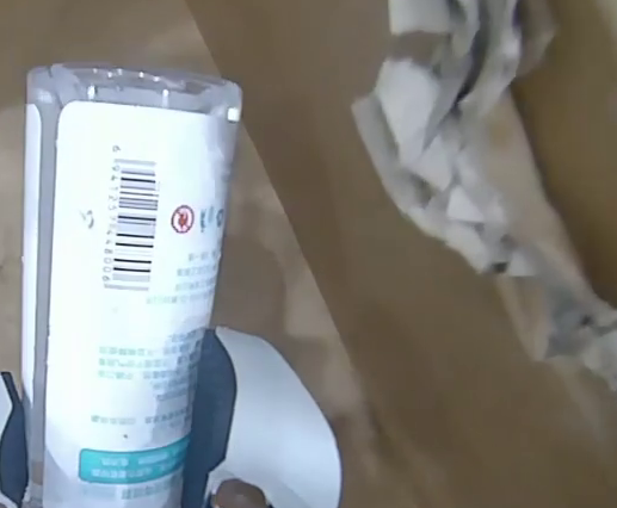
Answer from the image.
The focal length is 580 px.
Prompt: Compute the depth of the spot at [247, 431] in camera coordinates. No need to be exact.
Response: The depth is 4 inches.

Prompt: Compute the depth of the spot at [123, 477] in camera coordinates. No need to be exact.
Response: The depth is 4 inches.

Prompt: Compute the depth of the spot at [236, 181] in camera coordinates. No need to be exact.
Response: The depth is 8 inches.

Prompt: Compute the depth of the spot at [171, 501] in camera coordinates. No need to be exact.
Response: The depth is 4 inches.

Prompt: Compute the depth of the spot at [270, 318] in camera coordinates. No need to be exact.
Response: The depth is 8 inches.

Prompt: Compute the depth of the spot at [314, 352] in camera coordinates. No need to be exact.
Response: The depth is 9 inches.

